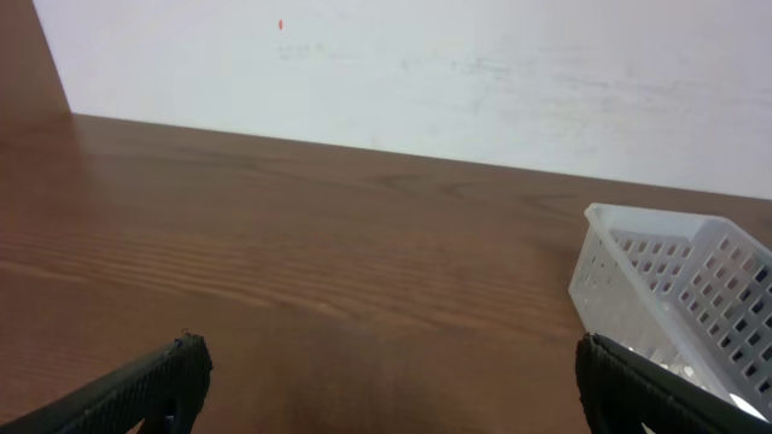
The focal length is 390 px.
claw tip to the white basket at (671, 282) distance: 0.38 metres
